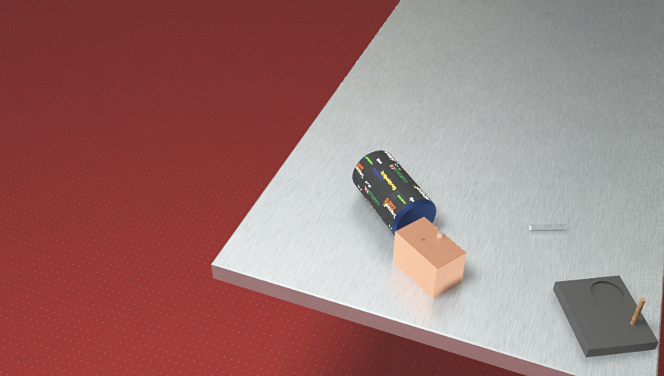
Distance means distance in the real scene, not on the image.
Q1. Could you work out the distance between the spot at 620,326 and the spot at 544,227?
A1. 179 millimeters.

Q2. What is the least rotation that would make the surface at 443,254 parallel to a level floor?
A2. 0 deg.

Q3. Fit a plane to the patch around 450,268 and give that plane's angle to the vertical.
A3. 0 deg.

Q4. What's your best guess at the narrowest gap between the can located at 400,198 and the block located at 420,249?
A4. 14 millimeters.

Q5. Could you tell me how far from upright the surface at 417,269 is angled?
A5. 0 deg.

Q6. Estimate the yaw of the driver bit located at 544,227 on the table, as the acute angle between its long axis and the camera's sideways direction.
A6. 1 deg.

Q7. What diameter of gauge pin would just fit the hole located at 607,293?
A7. 40 millimeters.

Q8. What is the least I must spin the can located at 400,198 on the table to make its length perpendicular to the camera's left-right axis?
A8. 26 deg.

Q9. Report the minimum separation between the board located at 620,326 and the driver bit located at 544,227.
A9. 96 millimeters.

